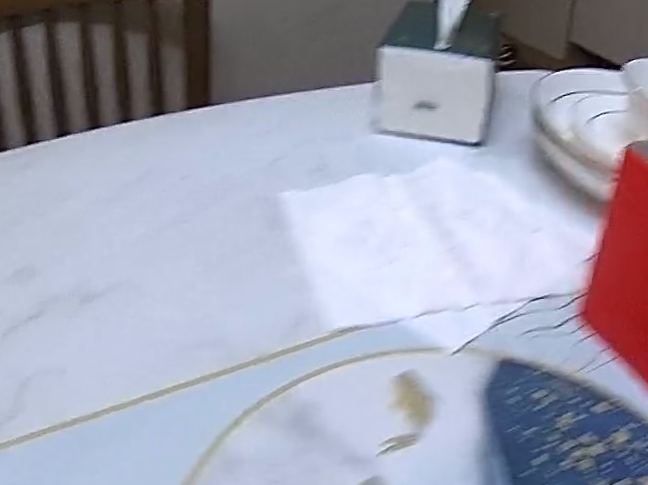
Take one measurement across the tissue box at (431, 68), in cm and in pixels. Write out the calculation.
Actual span ≈ 8.6 cm
Endpoints: (378, 61), (493, 77)
Span in the image = √((493 - 378)² + (77 - 61)²) = 116 px
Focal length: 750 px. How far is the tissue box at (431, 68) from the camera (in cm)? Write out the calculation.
Distance from the camera = focal length × actual span / span in the image = 750 × 8.6 / 116 = 55.6 cm
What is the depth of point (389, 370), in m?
0.370
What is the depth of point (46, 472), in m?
0.310
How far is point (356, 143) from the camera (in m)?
0.553
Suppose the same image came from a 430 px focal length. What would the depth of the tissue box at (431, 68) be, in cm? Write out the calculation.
Distance from the camera = focal length × actual span / span in the image = 430 × 8.6 / 116 = 31.9 cm
